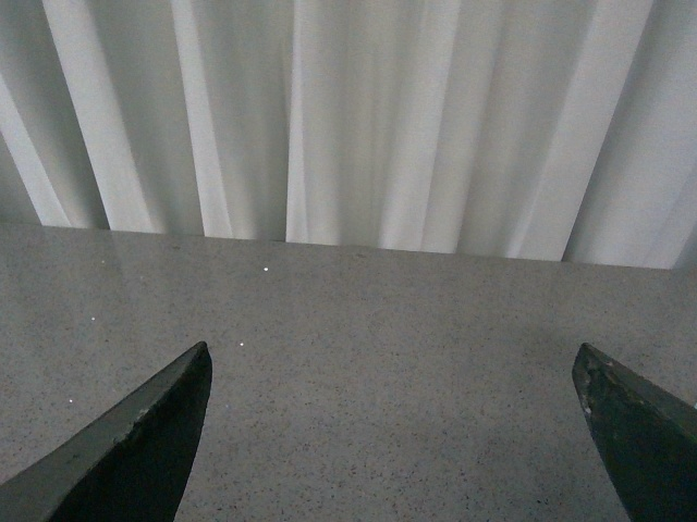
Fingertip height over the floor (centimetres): 27
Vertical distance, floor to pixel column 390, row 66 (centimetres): 27
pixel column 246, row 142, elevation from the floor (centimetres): 16
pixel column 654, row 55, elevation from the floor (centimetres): 29
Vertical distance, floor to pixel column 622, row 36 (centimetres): 31
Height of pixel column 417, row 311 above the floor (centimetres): 0
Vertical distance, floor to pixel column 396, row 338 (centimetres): 0
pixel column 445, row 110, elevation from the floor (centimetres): 22
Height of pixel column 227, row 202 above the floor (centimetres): 7
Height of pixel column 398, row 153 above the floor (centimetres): 16
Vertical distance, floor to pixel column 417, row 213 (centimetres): 7
